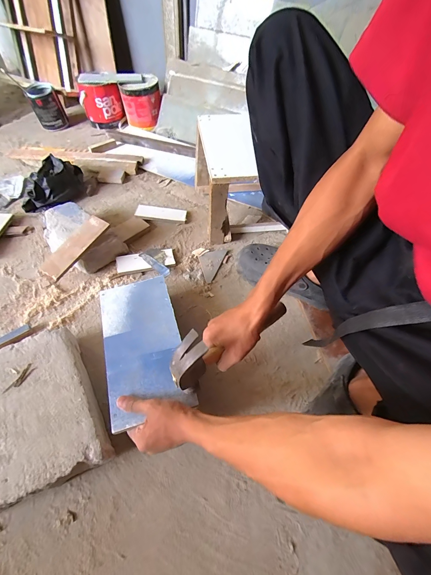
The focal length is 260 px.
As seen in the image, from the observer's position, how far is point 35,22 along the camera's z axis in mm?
1143

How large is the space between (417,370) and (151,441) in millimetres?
347

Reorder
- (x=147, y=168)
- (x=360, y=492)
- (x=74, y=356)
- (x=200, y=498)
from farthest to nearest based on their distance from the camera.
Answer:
(x=147, y=168) > (x=74, y=356) > (x=200, y=498) > (x=360, y=492)

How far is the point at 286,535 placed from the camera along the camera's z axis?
396mm

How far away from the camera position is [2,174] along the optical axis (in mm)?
850

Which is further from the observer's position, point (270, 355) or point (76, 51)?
point (76, 51)

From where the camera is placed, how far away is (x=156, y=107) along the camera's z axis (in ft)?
3.41

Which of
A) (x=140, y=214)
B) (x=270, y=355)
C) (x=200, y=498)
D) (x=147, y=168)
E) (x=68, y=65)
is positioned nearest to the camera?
(x=200, y=498)

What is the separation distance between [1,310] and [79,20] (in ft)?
3.60

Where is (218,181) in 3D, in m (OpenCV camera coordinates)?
(0.007, -0.230, 0.568)

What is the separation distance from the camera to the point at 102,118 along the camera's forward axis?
105.0 cm

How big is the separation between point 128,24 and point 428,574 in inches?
80.95

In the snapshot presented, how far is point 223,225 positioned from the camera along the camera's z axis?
2.264 ft

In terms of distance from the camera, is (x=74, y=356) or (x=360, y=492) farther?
(x=74, y=356)

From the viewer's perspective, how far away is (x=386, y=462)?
175 millimetres

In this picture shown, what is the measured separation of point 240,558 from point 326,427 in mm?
316

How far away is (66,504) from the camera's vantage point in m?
0.40

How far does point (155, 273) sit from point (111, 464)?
0.40m

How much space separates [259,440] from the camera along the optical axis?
26.7 cm

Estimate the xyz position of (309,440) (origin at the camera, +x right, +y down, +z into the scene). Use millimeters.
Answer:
(82, 135, 230)

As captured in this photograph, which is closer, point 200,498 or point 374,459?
point 374,459

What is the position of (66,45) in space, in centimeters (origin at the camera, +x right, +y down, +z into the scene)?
(-55.1, -89.6, 96.7)

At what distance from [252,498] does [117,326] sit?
0.37 metres
